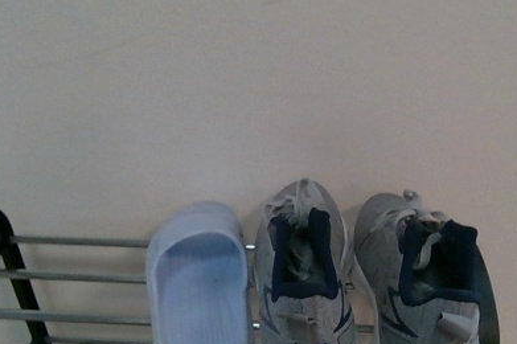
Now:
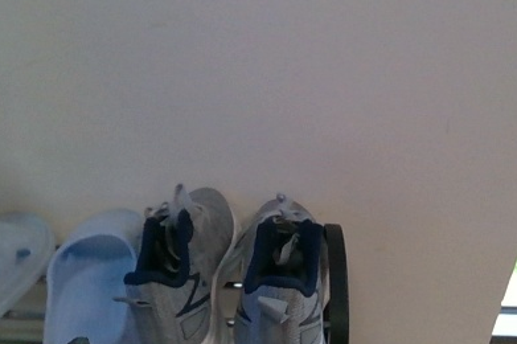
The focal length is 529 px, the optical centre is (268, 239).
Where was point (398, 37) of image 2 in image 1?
[415, 19]
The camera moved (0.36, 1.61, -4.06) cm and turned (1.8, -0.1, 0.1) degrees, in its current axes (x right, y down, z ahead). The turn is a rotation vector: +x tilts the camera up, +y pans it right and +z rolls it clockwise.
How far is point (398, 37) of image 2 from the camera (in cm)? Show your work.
In image 1: (415, 19)
Lens distortion: small
Without the rotation = (415, 19) rotated by (-1.8, 0.1, -0.1) degrees = (414, 38)
Shift in x = 414 − 398 = 16 px
Pixels from centre = 414 − 268 = 146 px
Depth = (focal length × move right − pixels from centre × move ahead) ÷ shift = (529 × 0.36 − 146 × (-4.06)) ÷ 16 = (190.44 − (-592.76)) ÷ 16 = 783.2 ÷ 16 = 49.0 cm
